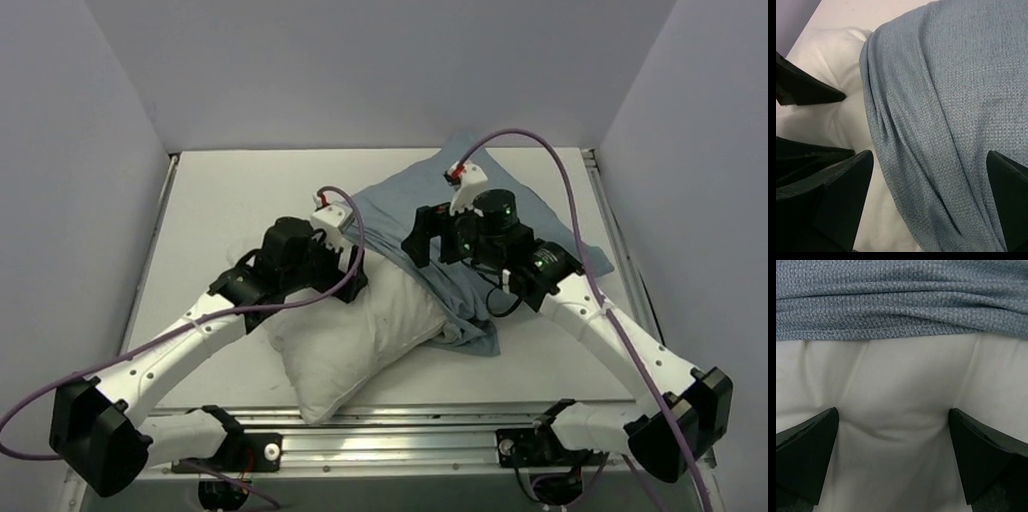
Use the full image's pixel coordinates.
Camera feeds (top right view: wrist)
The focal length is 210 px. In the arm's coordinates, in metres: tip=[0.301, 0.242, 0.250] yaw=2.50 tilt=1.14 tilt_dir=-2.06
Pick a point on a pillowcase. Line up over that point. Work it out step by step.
Pillowcase: pixel (999, 78)
Spot straight below the gripper: (935, 154)
Error right in the image ≈ 0.056 m
Error up in the image ≈ 0.063 m
Image right, in the arm's axes = (cos(yaw), sin(yaw)) = (cos(2.50), sin(2.50)) = (-0.801, 0.598)
Image up, in the arm's axes = (-sin(yaw), cos(yaw)) = (-0.598, -0.801)
Move = error right × image right + error up × image up = 0.056 × (-0.801, 0.598) + 0.063 × (-0.598, -0.801) = (-0.083, -0.017) m
New position = tip + move = (0.301, 0.242) + (-0.083, -0.017) = (0.218, 0.225) m
Distance to move = √((-0.083)² + (-0.017)²) = 0.085 m
Already lined up (within 0.02 m)? 0.085 ≥ 0.02, so no
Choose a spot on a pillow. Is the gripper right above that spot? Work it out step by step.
Pillow: pixel (828, 58)
Spot straight below the gripper: (935, 154)
Error right in the image ≈ -0.152 m
Error up in the image ≈ 0.133 m
Image right, in the arm's axes = (cos(yaw), sin(yaw)) = (cos(2.50), sin(2.50)) = (-0.801, 0.598)
Image up, in the arm's axes = (-sin(yaw), cos(yaw)) = (-0.598, -0.801)
Move = error right × image right + error up × image up = -0.152 × (-0.801, 0.598) + 0.133 × (-0.598, -0.801) = (0.042, -0.197) m
New position = tip + move = (0.301, 0.242) + (0.042, -0.197) = (0.343, 0.045) m
Distance to move = √(0.042² + (-0.197)²) = 0.201 m
Lined up (within 0.02 m)? 0.201 ≥ 0.02, so no
